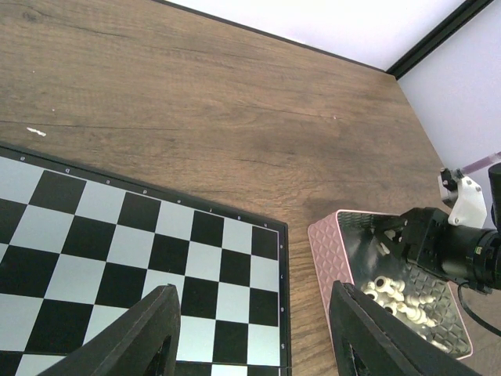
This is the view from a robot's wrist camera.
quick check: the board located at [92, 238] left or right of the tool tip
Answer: The board? left.
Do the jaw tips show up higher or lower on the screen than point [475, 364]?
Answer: In the photo, the jaw tips appear higher than point [475, 364].
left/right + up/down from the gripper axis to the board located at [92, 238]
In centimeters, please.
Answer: Move 12.6cm to the left and 6.2cm down.
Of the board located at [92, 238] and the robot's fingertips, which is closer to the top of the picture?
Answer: The board located at [92, 238] is nearer the top of the picture than the robot's fingertips.
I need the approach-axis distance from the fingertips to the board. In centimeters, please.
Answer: About 12.7cm.
